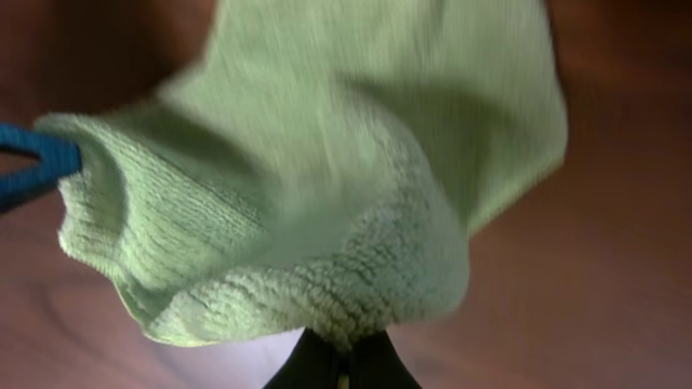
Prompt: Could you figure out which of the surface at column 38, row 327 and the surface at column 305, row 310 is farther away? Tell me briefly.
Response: Probably the surface at column 38, row 327.

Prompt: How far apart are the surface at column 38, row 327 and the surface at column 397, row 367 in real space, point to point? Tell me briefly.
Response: I'd say 315mm.

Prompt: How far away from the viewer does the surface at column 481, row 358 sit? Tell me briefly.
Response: Its depth is about 209mm.

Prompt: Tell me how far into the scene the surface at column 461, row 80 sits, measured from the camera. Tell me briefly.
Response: I'd estimate 191mm.

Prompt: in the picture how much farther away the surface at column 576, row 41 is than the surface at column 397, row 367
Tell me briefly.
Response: Around 126mm, I think.

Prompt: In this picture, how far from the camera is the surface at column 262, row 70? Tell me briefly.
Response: Maybe 200mm.

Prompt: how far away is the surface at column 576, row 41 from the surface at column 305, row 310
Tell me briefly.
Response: My estimate is 206mm.

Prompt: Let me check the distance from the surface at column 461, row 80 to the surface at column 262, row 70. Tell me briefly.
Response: I get 111mm.

